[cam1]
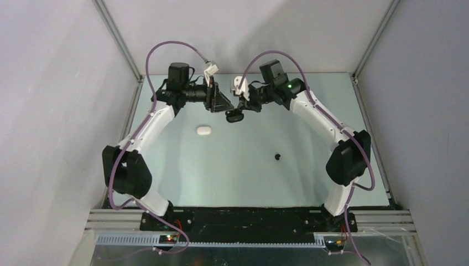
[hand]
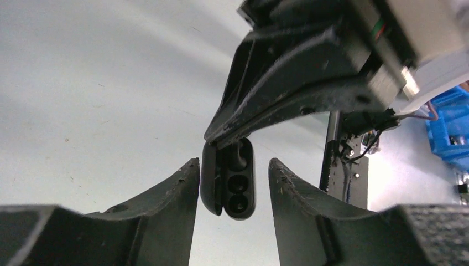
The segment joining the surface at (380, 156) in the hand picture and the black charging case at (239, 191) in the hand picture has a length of 23.5 in.
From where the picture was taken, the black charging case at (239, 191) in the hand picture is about 7.1 in away.
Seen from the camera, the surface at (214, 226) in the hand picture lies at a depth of 15.4 in.
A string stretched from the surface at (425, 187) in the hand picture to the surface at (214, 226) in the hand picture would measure 25.4 in.
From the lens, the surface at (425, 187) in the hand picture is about 26.6 in away.
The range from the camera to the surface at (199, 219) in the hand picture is 15.1 in.
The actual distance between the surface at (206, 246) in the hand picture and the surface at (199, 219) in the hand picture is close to 1.7 in.
